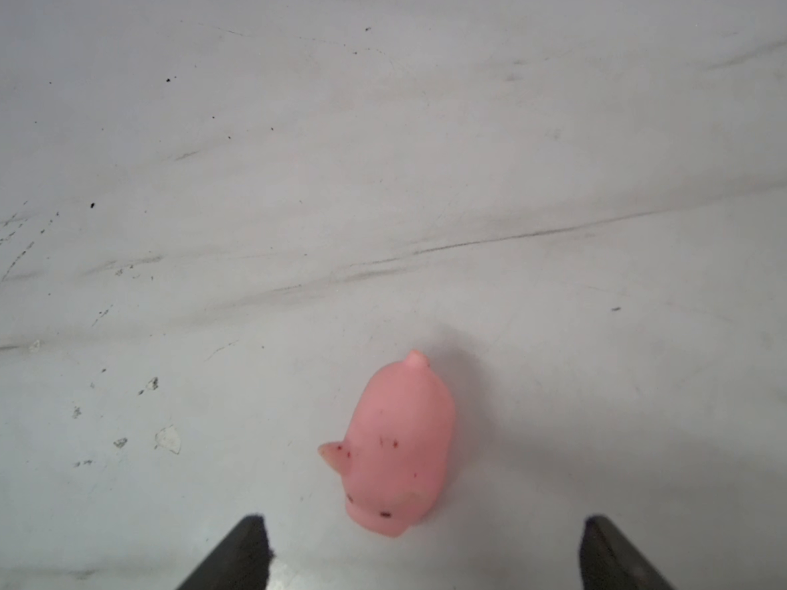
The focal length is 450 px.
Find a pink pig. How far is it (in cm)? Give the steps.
Position in the image: (390, 454)
Edges: (354, 411), (444, 479)
Span in the image = √((444 − 354)² + (479 − 411)²) = 113 px
Physical span ≈ 3.1 cm
Distance from the camera = focal length × physical span / span in the image = 450 × 3.1 / 113 = 12.3 cm
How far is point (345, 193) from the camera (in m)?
0.186
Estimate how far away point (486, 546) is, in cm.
13.2
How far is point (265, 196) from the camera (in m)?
0.198
